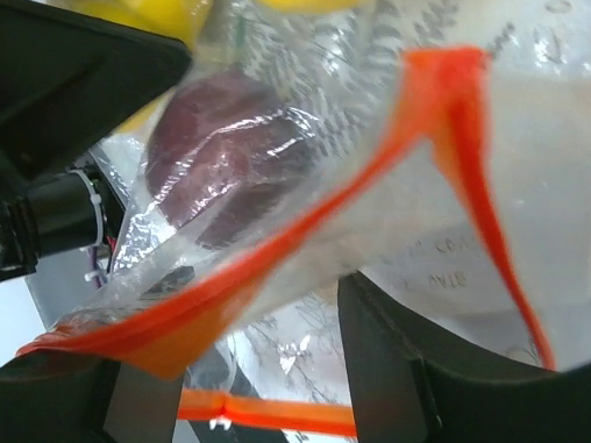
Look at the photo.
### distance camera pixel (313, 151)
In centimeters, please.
17.7

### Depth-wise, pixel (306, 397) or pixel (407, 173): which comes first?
pixel (407, 173)

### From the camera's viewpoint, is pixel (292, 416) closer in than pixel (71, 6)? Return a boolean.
False

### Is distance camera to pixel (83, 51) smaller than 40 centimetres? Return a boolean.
True

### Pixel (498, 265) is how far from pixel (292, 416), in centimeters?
13.8

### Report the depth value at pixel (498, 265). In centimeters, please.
13.5

